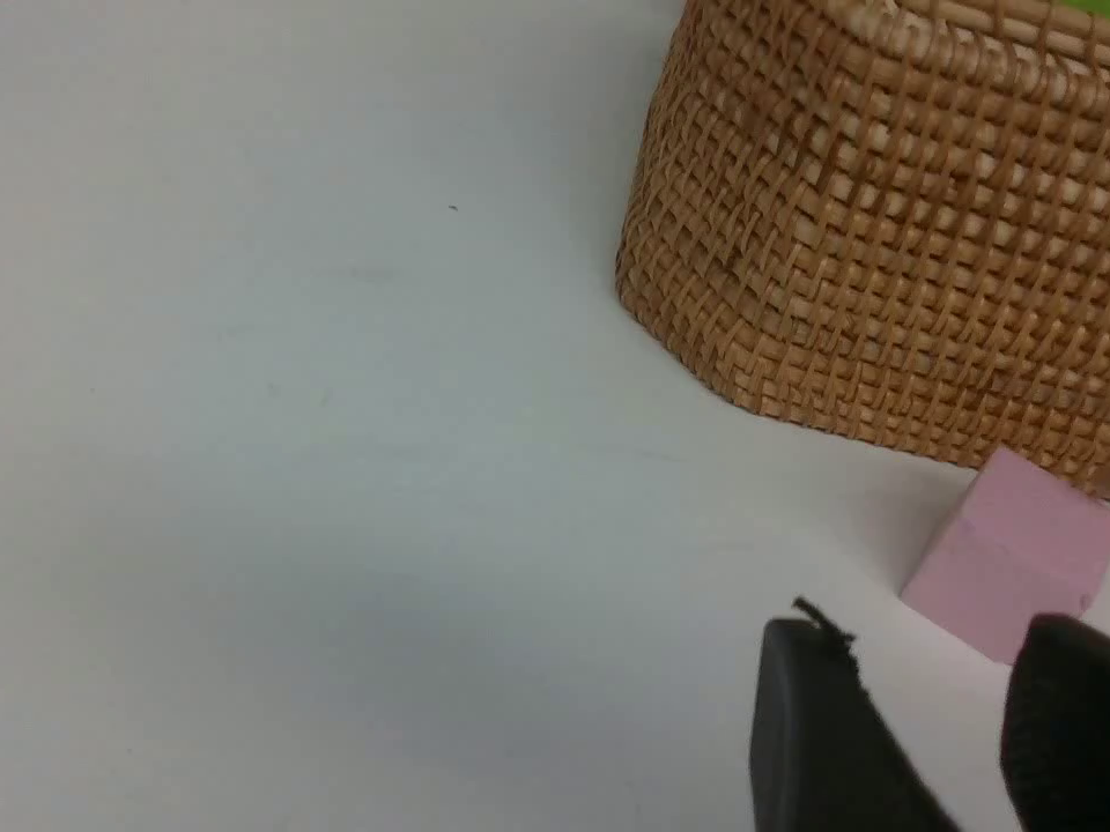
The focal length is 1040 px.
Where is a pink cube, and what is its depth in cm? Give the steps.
Pixel: (1014, 564)
Endpoints: (966, 641), (1067, 485)
Span in pixels = √((1067 - 966)² + (641 - 485)²) = 186 px
Physical span ≈ 4.6 cm
Depth = focal length × physical span / span in pixels = 1040 × 4.6 / 186 = 25.7 cm
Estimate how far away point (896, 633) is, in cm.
26.6
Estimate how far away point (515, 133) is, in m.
0.41
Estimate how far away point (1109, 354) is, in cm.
27.9
